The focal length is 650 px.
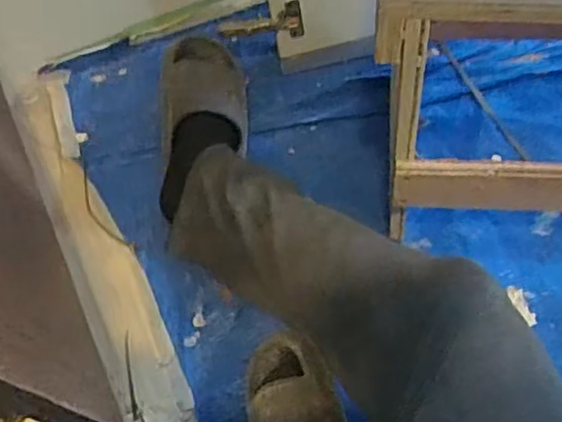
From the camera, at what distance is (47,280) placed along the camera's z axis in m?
0.662

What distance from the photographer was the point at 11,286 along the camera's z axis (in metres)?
0.558

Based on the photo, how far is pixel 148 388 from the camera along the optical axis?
79.2cm

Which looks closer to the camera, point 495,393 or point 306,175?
point 495,393

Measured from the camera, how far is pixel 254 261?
2.319ft

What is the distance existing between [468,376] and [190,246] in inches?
16.69

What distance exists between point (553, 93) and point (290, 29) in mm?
397

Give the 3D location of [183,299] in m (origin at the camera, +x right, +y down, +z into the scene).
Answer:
(-0.117, 0.108, 0.835)

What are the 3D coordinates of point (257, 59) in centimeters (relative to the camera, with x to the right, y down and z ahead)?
(-3.3, -23.1, 99.6)

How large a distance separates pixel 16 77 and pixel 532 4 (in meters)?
0.761

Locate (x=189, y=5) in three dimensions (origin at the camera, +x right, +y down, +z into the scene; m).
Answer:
(-0.133, -0.309, 0.984)

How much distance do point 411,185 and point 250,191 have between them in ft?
0.598

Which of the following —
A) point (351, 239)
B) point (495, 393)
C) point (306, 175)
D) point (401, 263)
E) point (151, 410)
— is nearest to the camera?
point (495, 393)

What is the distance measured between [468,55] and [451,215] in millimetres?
289

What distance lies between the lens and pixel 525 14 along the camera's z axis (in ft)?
1.528

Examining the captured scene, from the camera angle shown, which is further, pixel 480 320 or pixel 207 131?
pixel 207 131

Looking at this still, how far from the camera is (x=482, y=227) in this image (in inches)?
32.56

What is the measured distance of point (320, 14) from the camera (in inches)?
35.93

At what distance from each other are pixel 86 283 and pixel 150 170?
17.4 cm

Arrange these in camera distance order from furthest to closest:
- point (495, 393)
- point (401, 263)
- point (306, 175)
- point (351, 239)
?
point (306, 175), point (351, 239), point (401, 263), point (495, 393)

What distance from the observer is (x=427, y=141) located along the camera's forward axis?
0.881 m

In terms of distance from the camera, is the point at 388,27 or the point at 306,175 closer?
the point at 388,27

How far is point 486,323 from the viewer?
18.98 inches
